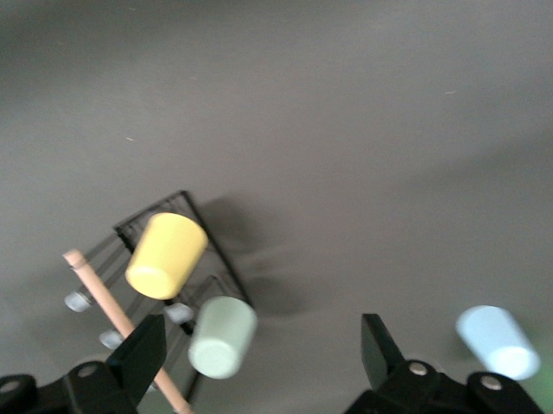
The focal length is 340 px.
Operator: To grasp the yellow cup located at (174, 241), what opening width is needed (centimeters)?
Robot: 7.0 cm
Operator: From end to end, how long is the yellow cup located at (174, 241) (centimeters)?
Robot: 10.2 cm
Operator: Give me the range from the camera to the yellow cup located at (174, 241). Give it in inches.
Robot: 15.7 in
